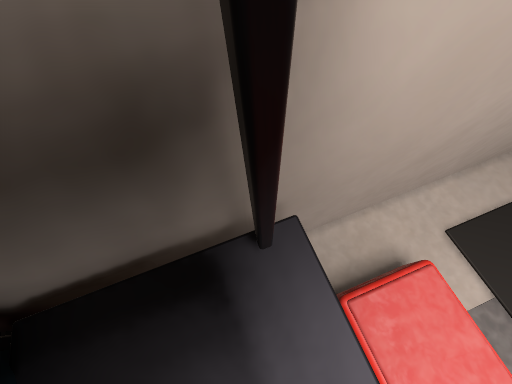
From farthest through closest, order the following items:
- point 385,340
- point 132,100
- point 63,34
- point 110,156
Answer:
point 385,340 > point 110,156 > point 132,100 > point 63,34

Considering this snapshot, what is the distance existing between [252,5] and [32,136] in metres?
0.270

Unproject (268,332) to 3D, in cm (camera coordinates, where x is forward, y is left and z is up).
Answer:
(49.4, -2.7, -30.3)

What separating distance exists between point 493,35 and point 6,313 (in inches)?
49.56

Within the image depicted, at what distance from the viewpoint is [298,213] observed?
0.839 metres

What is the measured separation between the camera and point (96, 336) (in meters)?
0.504

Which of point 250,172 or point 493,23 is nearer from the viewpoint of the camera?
point 250,172

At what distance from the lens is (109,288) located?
54.6 centimetres

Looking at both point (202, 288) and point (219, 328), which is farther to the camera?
point (202, 288)

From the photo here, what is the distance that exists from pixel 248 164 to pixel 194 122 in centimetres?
11.9

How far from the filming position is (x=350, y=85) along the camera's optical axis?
0.350 metres

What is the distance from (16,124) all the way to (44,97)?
0.045 meters

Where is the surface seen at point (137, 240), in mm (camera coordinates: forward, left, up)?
(542, 281, -115)

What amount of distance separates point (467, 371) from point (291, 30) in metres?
1.125

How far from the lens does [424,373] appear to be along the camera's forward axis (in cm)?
74.2

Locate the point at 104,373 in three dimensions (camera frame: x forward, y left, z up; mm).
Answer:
(474, 314, -376)

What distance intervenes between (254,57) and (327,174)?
533mm

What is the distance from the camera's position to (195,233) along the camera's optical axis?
63.8 cm

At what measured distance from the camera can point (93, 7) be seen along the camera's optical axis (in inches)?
6.80

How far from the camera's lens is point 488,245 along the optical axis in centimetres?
108.9

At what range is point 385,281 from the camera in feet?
2.882

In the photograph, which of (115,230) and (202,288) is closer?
(115,230)

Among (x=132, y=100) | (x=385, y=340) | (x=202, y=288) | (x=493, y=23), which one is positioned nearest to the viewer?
(x=132, y=100)
